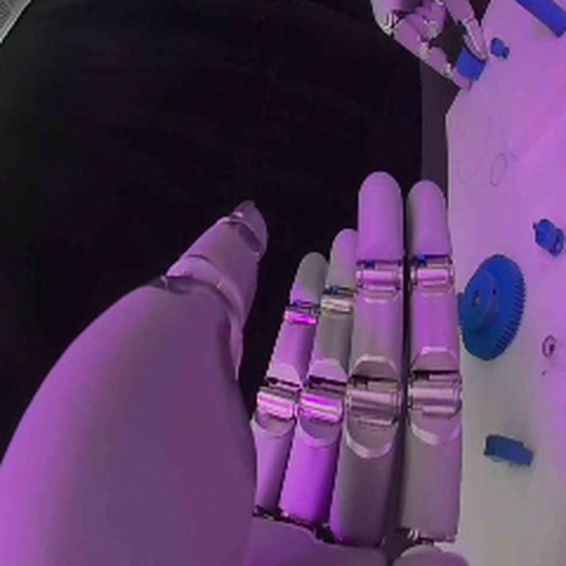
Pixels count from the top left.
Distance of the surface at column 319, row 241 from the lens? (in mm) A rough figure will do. 643 mm
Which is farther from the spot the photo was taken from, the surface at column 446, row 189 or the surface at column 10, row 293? the surface at column 10, row 293
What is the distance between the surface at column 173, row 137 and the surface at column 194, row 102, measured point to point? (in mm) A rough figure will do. 100 mm
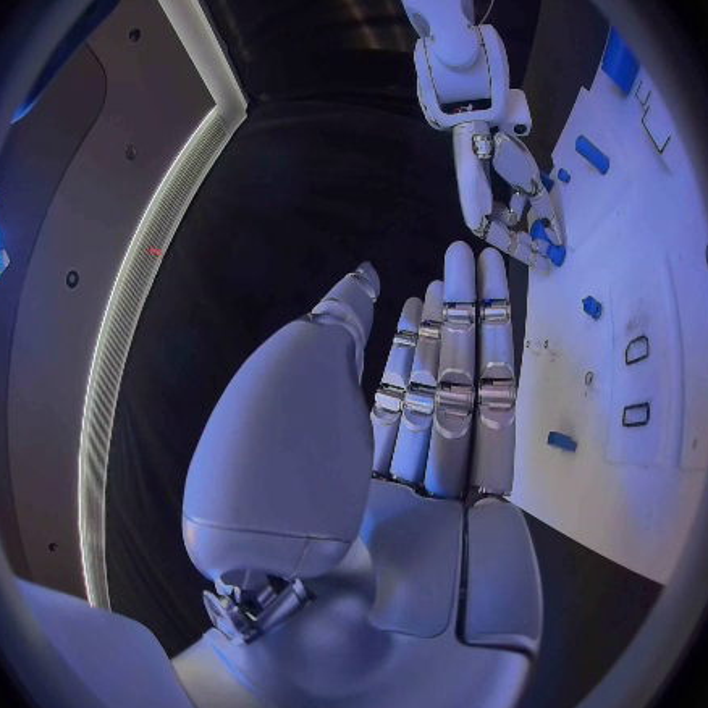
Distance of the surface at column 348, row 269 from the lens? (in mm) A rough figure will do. 672 mm
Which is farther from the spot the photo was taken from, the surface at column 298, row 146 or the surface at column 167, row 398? the surface at column 298, row 146
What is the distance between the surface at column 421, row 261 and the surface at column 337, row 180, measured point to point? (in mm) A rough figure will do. 433 mm
